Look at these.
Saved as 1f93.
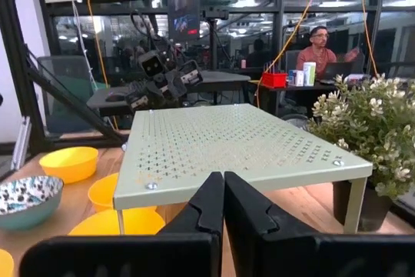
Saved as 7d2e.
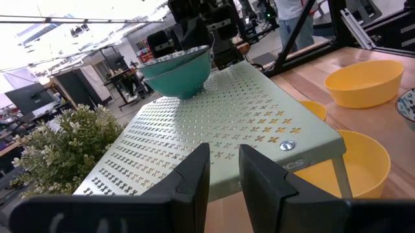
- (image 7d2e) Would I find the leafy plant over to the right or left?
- Left
